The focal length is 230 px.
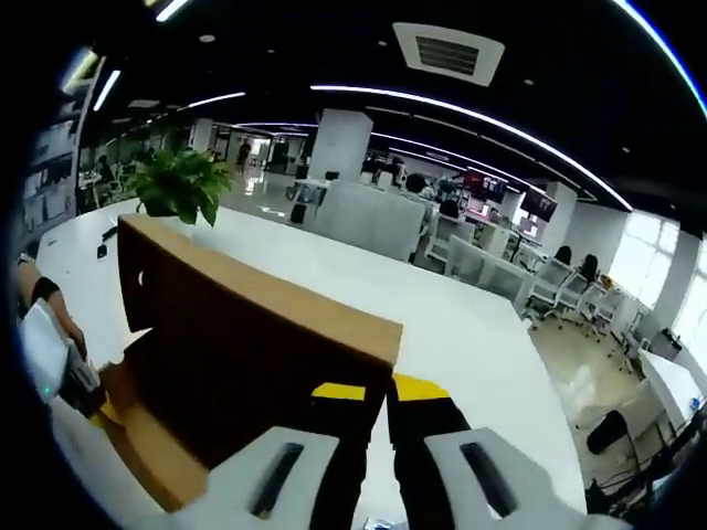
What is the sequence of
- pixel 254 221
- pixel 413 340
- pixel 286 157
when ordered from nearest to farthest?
pixel 413 340
pixel 254 221
pixel 286 157

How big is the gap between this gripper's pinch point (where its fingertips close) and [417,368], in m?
0.34

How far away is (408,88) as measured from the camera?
9.572ft

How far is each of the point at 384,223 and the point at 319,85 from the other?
12.668 feet

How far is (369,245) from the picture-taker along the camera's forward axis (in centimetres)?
106.0

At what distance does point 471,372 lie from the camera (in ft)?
1.42

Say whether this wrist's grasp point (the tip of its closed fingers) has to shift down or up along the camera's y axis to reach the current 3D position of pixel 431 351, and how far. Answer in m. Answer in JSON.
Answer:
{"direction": "down", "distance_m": 0.126}

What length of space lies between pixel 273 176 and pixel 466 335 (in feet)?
18.19

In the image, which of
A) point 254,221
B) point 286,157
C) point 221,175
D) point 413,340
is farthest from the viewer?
point 286,157

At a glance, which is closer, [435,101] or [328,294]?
[328,294]

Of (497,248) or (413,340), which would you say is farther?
(497,248)

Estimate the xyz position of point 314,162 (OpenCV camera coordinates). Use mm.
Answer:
(-1264, -2438, 4846)

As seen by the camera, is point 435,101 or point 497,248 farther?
point 497,248

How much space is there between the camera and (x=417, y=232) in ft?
3.34

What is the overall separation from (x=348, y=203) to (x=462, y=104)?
3.36m

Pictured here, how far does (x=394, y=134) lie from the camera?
4669 millimetres

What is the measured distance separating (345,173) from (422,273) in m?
4.79

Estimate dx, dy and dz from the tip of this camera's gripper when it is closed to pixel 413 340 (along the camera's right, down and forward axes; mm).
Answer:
(88, 105, 372)

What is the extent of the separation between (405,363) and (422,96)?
156.74 inches

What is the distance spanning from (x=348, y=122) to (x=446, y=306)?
5.21m

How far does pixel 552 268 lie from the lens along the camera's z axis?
2222 millimetres

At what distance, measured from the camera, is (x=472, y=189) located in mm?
3066

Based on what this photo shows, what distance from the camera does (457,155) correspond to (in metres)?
4.60

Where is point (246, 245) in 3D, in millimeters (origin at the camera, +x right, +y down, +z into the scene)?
(-423, -81, 722)

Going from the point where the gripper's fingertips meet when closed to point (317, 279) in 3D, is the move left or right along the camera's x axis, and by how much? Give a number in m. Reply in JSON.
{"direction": "left", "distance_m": 0.155}

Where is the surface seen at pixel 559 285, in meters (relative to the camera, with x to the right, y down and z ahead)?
(2.499, 0.215, 2.307)

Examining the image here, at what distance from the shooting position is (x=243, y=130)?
4288 mm
